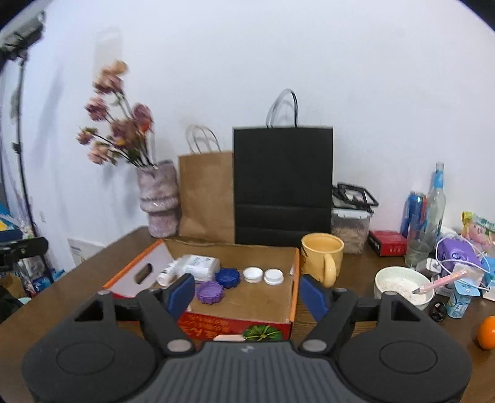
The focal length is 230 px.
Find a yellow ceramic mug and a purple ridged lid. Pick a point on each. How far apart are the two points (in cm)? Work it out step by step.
Yellow ceramic mug: at (324, 266), depth ≈ 44.6 cm
Purple ridged lid: at (208, 293), depth ≈ 42.6 cm
Offset across the image ≈ 23.4 cm
Depth offset = 44.6 − 42.6 = 2.0 cm
Total distance = √(offset across the image² + depth offset²) = √(23.4² + 2.0²) = 23.5 cm
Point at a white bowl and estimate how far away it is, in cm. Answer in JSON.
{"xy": [392, 272], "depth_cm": 37.8}
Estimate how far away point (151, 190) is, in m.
0.663
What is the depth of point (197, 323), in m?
0.312
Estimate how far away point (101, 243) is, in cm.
102.6
